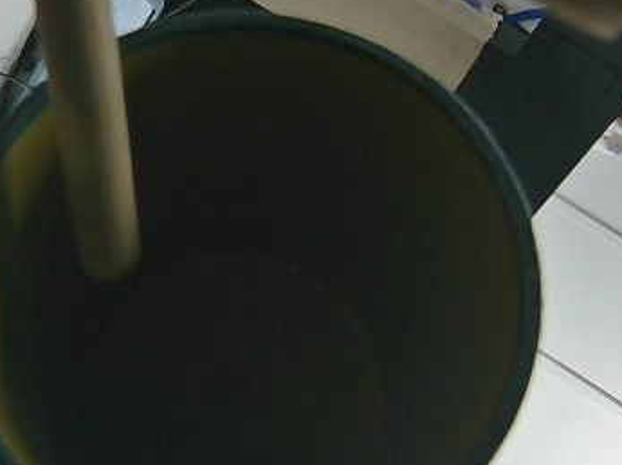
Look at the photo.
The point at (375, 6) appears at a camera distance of 0.93 m.
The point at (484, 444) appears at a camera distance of 0.12 m.
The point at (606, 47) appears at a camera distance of 0.87 m.
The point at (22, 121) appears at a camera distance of 0.12 m.
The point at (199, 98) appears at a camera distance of 0.14 m.
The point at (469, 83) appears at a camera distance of 0.93 m.
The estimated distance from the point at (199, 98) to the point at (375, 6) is 0.82 m.
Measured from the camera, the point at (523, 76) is 0.91 m away.
